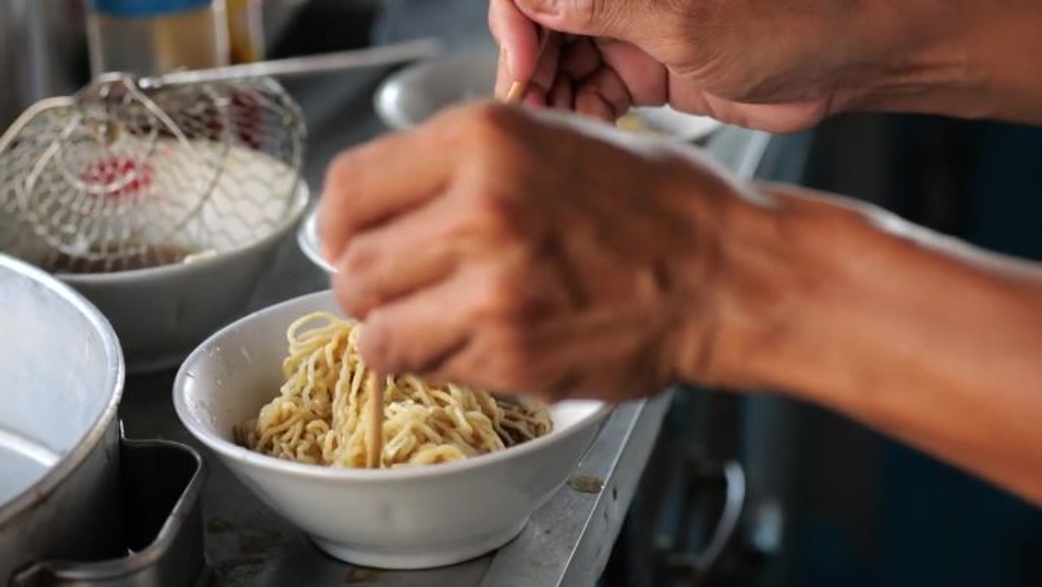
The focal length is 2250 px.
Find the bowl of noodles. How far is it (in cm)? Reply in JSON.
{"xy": [372, 441], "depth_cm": 82.1}
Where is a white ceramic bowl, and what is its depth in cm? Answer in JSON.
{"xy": [372, 496], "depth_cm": 78.6}
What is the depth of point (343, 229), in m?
0.695
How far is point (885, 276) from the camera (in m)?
0.673
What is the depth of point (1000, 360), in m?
0.672
